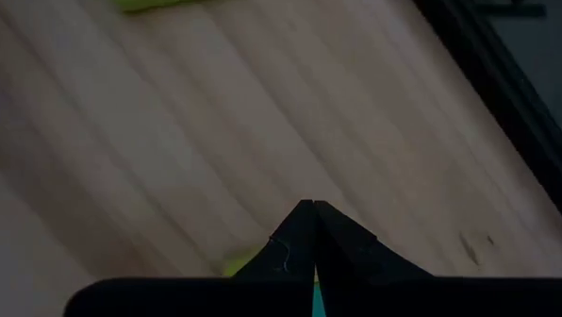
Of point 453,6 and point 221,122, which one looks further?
point 453,6

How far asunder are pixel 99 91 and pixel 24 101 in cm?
3.8

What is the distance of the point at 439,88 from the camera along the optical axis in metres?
0.221

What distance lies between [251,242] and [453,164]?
0.500ft

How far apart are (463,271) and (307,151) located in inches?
5.51

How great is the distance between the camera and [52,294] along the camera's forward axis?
0.161m

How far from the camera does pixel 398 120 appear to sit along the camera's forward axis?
21.2 cm

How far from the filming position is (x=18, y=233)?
161 millimetres

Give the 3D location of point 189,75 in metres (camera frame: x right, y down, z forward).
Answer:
(-0.055, -0.050, 0.185)

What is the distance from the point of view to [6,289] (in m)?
0.157

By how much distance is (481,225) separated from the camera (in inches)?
8.57

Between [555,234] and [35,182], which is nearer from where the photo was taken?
[35,182]

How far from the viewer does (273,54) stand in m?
0.197

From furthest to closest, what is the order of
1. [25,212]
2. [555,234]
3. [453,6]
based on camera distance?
1. [555,234]
2. [453,6]
3. [25,212]

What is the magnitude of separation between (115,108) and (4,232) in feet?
0.279

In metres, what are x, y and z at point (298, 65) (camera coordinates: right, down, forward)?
(0.011, -0.060, 0.200)

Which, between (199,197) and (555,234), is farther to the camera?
(555,234)

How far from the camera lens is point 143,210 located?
17.4 cm

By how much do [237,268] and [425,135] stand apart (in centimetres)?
15.5

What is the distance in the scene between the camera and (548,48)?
1395 millimetres

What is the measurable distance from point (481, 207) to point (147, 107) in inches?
9.29

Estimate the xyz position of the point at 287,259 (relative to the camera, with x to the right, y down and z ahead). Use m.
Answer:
(0.001, 0.021, 0.064)

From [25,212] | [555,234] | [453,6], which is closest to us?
[25,212]
